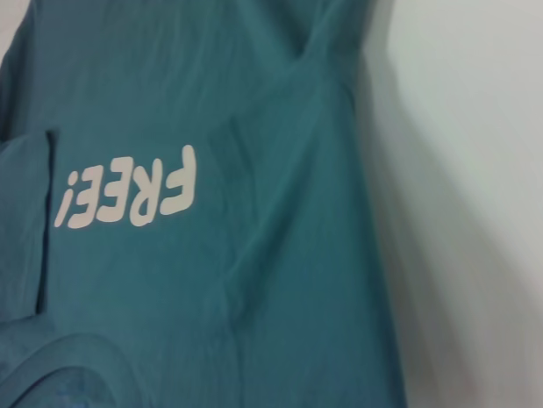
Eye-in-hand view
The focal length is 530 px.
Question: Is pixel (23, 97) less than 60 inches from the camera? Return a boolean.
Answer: true

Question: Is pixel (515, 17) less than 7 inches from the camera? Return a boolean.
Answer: false

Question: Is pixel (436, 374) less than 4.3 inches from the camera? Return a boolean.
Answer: false

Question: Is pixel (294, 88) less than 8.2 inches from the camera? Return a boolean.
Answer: false

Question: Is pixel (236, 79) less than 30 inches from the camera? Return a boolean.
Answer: true

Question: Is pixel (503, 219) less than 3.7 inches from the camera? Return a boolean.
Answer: false

